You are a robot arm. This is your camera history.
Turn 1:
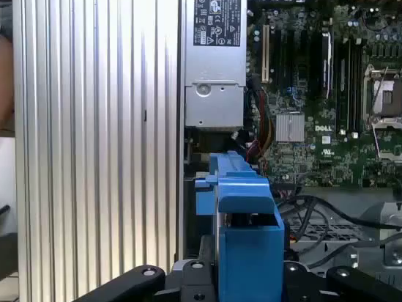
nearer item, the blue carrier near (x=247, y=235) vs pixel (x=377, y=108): the blue carrier near (x=247, y=235)
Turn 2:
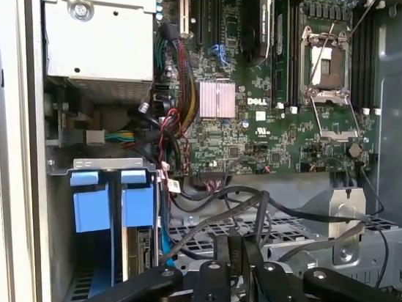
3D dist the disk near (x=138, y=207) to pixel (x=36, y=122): 82 mm
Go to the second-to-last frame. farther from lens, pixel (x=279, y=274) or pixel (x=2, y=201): pixel (x=2, y=201)
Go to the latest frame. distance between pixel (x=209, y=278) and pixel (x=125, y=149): 201 mm
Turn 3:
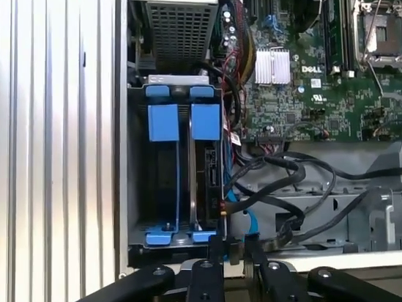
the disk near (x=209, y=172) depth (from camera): 213 mm
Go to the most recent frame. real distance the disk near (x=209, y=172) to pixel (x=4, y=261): 269 mm
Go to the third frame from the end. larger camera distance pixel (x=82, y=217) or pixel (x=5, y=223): pixel (x=5, y=223)
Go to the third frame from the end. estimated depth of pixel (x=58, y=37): 476 mm
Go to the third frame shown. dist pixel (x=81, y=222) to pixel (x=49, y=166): 73 mm
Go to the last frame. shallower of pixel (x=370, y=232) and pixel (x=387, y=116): pixel (x=370, y=232)
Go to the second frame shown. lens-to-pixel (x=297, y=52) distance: 371 mm
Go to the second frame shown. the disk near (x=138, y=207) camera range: 199 mm
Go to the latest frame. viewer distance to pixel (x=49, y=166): 338 mm
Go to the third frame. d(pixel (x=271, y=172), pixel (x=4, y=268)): 323 mm
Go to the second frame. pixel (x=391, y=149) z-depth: 399 mm
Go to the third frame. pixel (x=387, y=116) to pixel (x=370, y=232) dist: 207 mm
